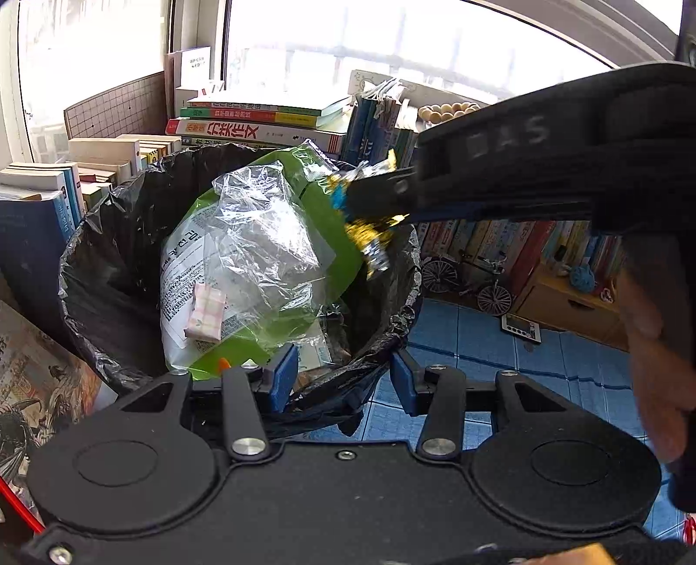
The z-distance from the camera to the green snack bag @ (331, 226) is 29.5 centimeters.
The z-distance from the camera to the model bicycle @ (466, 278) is 52.2 centimeters.
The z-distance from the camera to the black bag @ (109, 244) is 22.0 centimeters.
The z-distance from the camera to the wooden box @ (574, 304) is 48.3 centimeters.
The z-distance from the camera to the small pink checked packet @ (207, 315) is 21.4 centimeters.
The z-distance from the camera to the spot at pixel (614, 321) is 47.4 centimeters.
